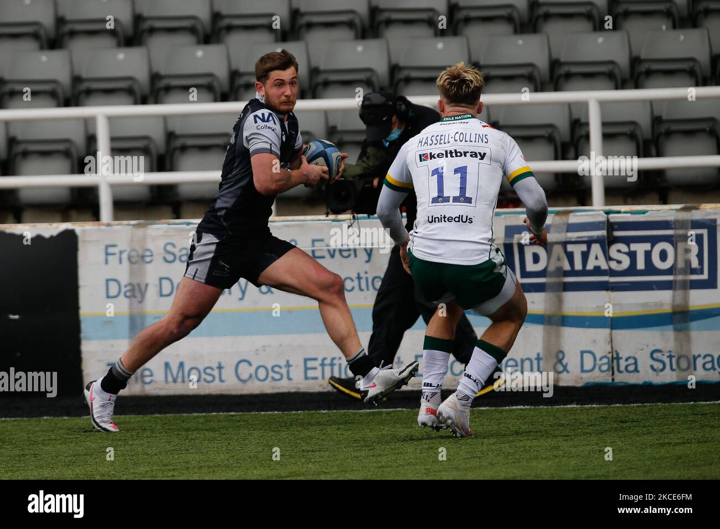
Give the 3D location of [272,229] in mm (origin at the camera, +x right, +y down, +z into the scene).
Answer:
(-651, -257, 7961)

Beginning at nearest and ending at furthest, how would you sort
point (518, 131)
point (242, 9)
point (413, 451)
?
point (413, 451) < point (518, 131) < point (242, 9)

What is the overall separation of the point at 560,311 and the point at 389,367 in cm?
198

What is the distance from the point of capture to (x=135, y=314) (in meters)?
7.99

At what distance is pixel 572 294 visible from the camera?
303 inches

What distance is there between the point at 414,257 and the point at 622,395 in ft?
7.97

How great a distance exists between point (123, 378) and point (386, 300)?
1907mm

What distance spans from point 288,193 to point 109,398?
317cm

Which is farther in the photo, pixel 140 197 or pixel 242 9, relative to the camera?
pixel 242 9

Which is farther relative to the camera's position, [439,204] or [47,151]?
[47,151]

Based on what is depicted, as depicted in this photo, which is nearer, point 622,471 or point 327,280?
point 622,471

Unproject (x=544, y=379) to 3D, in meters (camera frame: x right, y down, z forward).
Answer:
(1.32, 0.82, 7.69)

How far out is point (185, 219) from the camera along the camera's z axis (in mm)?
8852

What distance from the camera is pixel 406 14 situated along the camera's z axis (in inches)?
448

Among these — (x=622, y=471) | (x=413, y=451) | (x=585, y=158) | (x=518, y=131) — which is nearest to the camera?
(x=622, y=471)

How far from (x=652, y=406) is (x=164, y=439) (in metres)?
3.00

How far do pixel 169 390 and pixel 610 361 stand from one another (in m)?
3.23

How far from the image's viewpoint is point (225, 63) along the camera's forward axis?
10680mm

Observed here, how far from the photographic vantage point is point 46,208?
9.64 meters

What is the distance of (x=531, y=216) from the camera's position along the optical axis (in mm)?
5465

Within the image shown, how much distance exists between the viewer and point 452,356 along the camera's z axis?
7836 mm

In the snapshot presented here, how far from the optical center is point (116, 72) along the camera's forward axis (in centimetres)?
1073

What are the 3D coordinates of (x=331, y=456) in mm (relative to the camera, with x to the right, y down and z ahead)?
(-142, 953, 5336)
